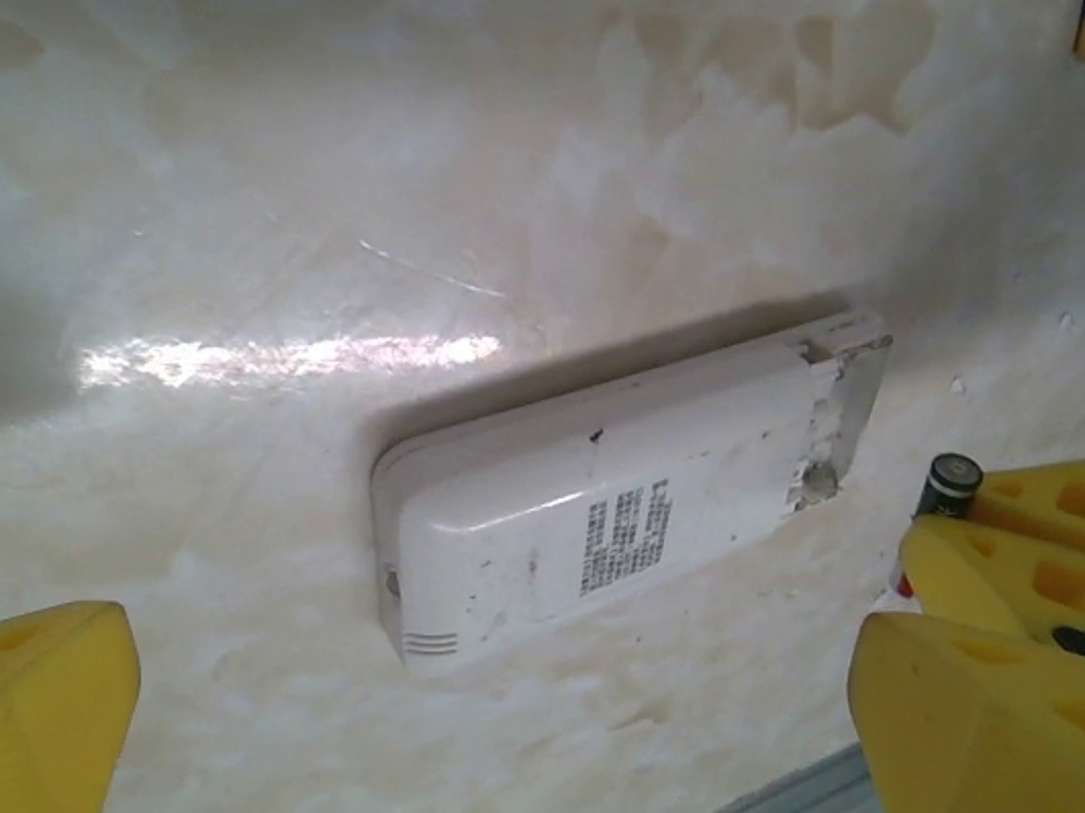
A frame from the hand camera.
the battery at [953, 481] long side (centimetres): 1.5
far object the battery at [953, 481] vs the wider white casing: battery
